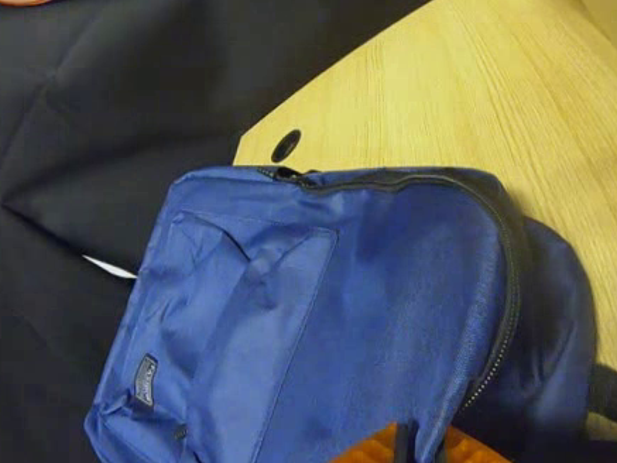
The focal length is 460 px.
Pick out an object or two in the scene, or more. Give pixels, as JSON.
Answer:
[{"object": "blue schoolbag", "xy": [324, 322]}]

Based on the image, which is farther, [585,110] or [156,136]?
[156,136]

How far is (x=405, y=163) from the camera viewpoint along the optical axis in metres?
0.405

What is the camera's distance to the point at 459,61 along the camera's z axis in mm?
425

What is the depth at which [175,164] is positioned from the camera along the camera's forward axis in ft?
2.588

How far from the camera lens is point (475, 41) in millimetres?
422

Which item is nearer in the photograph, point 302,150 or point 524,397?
point 524,397

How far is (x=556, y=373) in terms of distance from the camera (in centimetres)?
17.0

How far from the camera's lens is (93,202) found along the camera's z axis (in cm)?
77.7

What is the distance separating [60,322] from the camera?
713 millimetres

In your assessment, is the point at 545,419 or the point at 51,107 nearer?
the point at 545,419

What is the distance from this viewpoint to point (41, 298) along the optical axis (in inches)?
27.97

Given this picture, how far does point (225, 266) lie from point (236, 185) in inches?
3.35

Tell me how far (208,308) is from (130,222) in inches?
21.64

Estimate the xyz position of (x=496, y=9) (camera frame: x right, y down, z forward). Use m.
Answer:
(0.197, -0.292, 0.421)

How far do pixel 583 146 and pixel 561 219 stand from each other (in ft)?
0.227

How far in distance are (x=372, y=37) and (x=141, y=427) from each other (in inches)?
24.22

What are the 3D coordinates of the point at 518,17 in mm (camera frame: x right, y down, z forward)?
(207, -262, 387)
